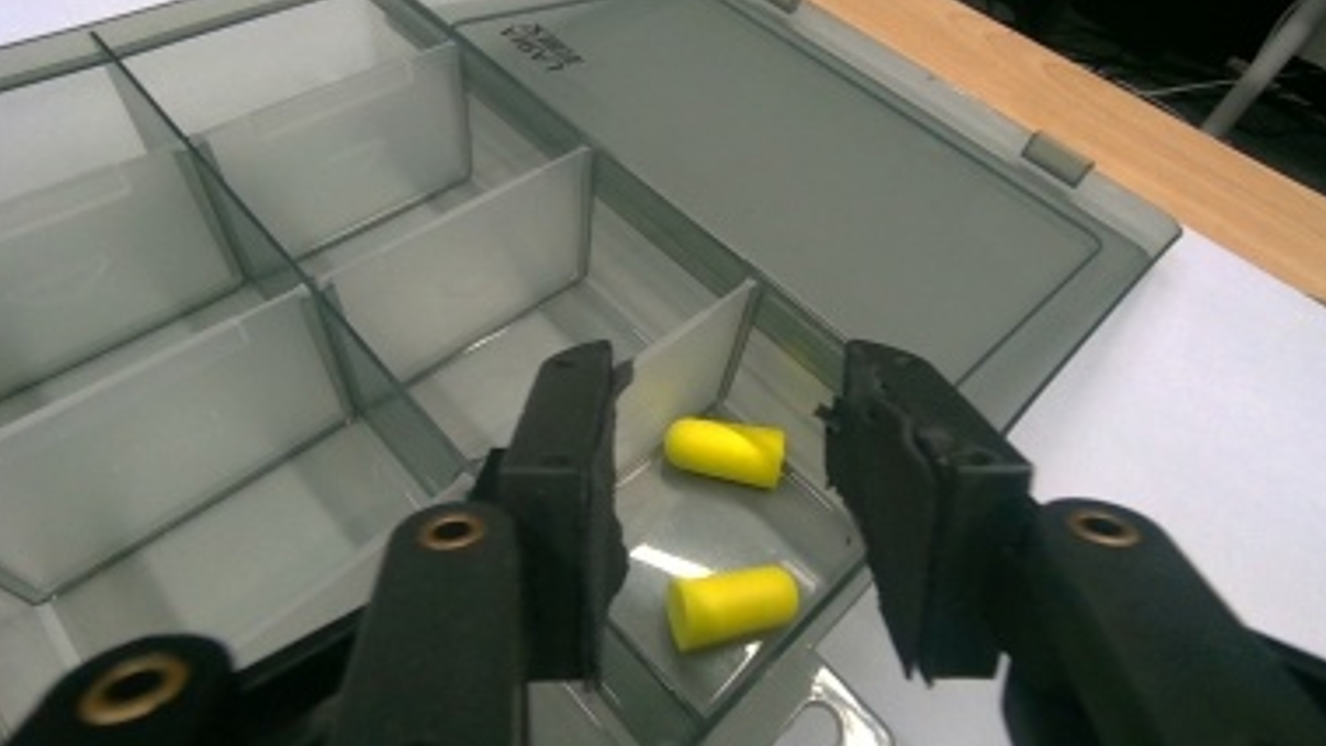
Taking its longest dimension, the little yellow cylinder at [729, 607] measures about 2.3 cm.
The estimated depth of the little yellow cylinder at [729, 607] from the camera is 13.2 cm.
From the image, the width of the little yellow cylinder at [729, 607] is estimated at 1.1 cm.
